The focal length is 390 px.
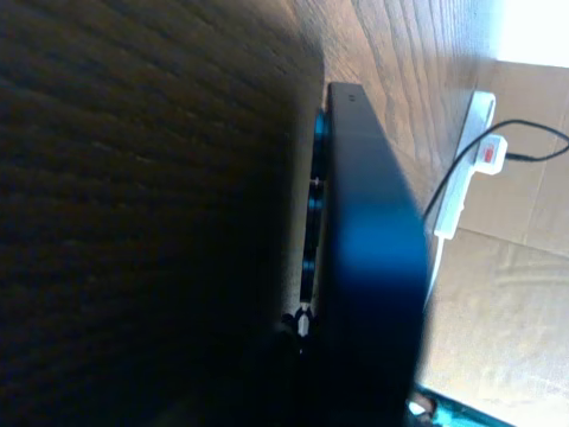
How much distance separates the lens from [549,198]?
0.800 metres

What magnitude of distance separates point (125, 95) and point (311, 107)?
5.3cm

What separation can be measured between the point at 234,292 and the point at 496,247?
3.035ft

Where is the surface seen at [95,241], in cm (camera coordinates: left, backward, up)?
(2.4, -5.1, -0.4)

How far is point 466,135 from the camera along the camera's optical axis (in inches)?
19.56

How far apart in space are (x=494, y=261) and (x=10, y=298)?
973 millimetres

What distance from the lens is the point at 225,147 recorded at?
69 mm

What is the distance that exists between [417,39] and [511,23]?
712mm

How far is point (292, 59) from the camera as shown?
0.080 metres

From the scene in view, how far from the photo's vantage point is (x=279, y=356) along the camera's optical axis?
7.8cm

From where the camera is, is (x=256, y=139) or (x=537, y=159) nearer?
(x=256, y=139)

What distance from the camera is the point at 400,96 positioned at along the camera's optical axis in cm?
16.3

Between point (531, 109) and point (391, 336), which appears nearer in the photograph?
point (391, 336)

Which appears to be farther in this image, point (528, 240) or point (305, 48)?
point (528, 240)

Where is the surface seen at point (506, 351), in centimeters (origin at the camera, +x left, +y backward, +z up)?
(-51.6, -84.2, -32.1)

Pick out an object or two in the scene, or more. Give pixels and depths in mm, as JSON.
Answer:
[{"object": "white socket", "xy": [451, 206], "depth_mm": 507}, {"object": "phone", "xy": [372, 239], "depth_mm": 43}]

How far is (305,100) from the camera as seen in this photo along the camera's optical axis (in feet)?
0.294

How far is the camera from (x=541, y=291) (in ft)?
2.649
